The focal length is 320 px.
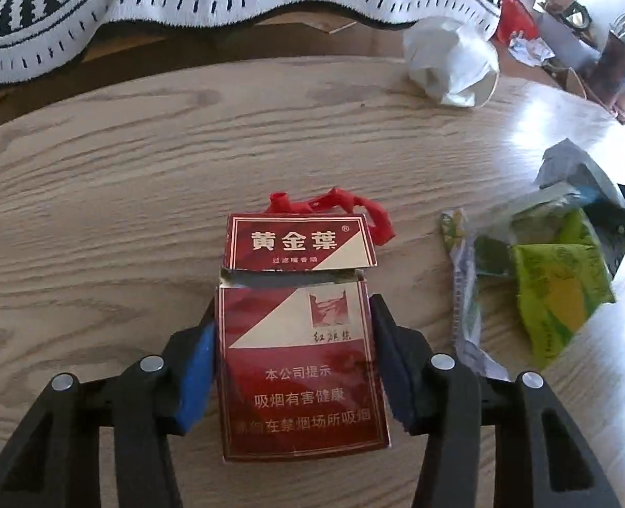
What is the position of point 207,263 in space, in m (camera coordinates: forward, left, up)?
(0.150, 0.051, -0.005)

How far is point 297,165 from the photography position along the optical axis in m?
0.183

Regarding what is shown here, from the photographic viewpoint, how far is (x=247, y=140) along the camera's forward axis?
186 mm

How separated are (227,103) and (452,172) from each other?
6.51 inches

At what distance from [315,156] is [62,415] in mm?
180

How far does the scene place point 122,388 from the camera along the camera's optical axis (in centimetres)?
6.5

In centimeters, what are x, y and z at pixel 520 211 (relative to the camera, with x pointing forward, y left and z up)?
(15.3, -11.9, 2.1)

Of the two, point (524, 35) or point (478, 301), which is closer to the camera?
point (478, 301)

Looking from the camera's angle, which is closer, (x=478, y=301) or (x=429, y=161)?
(x=478, y=301)

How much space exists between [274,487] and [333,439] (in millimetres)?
50

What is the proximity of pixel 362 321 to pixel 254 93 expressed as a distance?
0.588 ft

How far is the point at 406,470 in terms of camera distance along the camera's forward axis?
120mm

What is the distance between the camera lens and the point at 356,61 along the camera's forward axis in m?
0.246

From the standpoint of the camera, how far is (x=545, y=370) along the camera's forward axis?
0.148 m

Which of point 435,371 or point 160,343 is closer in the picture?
point 435,371

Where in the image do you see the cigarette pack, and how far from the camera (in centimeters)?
(301,363), 10.3 centimeters

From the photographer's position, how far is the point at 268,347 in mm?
104

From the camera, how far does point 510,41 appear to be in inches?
57.38
